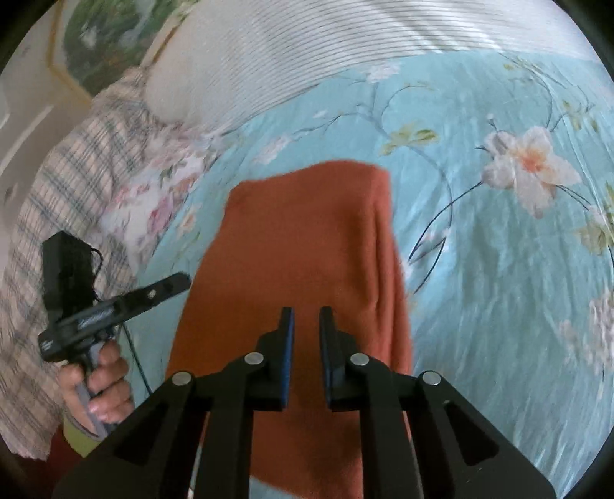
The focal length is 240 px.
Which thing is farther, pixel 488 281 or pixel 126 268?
pixel 126 268

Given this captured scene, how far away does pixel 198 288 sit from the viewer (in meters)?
0.197

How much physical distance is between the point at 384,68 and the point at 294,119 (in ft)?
0.613

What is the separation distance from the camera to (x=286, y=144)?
13.96 inches

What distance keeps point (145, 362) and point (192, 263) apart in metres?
0.195

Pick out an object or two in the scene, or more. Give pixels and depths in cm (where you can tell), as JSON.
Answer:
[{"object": "orange garment", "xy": [307, 238], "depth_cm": 17.6}, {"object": "plaid cloth", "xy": [57, 200]}]

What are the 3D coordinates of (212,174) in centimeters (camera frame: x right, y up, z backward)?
(-21.6, 18.6, -50.0)

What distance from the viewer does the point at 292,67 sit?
0.359 metres

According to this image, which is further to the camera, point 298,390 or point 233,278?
point 233,278

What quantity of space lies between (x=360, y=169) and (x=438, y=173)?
8.1 centimetres

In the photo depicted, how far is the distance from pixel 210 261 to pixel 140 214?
0.457 metres

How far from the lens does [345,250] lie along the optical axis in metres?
0.157

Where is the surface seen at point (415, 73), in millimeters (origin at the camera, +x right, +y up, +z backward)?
(169, 274, -251)

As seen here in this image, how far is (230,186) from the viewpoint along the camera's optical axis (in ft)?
1.342

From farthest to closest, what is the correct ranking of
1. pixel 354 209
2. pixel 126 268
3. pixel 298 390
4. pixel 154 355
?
pixel 126 268 > pixel 154 355 > pixel 354 209 > pixel 298 390

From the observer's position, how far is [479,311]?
11.8 cm

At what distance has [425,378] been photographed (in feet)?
0.207

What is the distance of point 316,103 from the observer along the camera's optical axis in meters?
0.355
